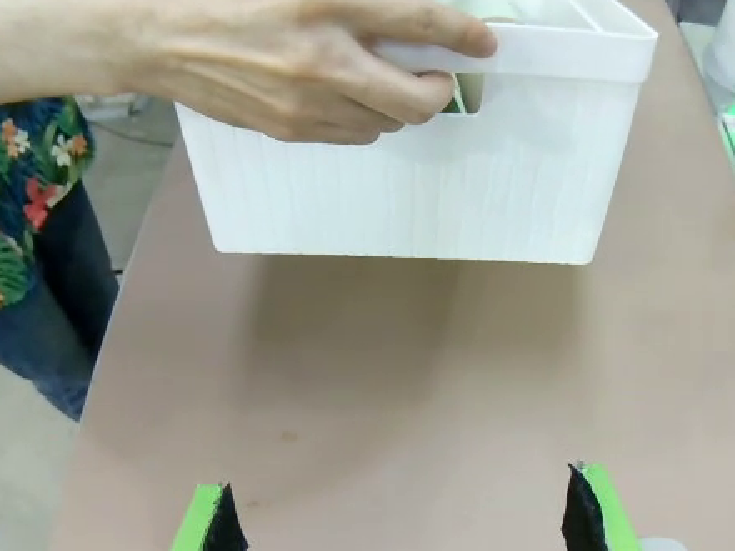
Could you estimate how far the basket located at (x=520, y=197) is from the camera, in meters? 0.341 meters
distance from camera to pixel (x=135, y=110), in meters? 2.201 meters
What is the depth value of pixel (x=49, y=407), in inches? 59.8 inches
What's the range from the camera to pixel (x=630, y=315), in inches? 18.6 inches
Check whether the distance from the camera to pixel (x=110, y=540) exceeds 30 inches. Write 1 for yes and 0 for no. 0
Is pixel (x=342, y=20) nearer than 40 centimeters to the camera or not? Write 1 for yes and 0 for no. 1
